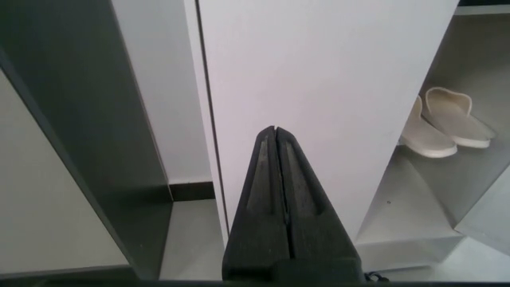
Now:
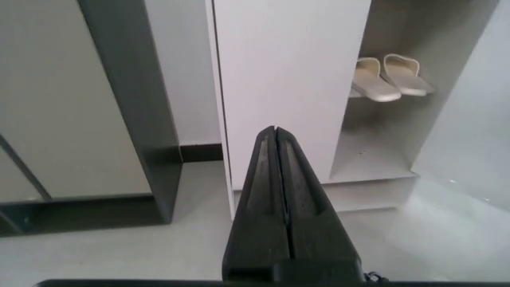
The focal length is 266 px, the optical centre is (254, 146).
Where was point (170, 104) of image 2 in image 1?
[157, 140]
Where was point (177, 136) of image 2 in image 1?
[165, 174]
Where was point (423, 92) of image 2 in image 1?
[486, 144]
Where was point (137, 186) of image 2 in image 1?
[109, 258]
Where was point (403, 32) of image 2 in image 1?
[445, 55]
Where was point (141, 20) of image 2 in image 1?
[111, 45]
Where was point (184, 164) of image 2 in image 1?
[175, 203]
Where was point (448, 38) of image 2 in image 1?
out of view
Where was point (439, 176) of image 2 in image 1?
[496, 242]
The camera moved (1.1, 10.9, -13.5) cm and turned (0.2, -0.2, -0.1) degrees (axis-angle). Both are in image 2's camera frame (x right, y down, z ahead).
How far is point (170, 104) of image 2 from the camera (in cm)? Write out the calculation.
Same point in image 1: (157, 140)
Lens distortion: small
With the camera's turn undone = (157, 140) rotated by (-0.2, 0.2, 0.1) degrees = (158, 141)
Disparity in y = 141 - 104 = 37 px
Pixels from centre = 141 - 146 = -5 px
Depth = (focal length * move down - pixels from centre * move ahead) / disparity = (266 * 10.9 - (-5) * (-13.5)) / 37 = (2899.4 - 67.5) / 37 = 2831.9 / 37 = 76.5 cm
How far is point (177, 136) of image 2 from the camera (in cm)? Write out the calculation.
Same point in image 1: (165, 174)
Lens distortion: small
With the camera's turn undone = (165, 174) rotated by (-0.2, 0.2, 0.1) degrees = (166, 175)
Disparity in y = 175 - 136 = 39 px
Pixels from centre = 175 - 146 = 29 px
Depth = (focal length * move down - pixels from centre * move ahead) / disparity = (266 * 10.9 - 29 * (-13.5)) / 39 = (2899.4 - (-391.5)) / 39 = 3290.9 / 39 = 84.4 cm
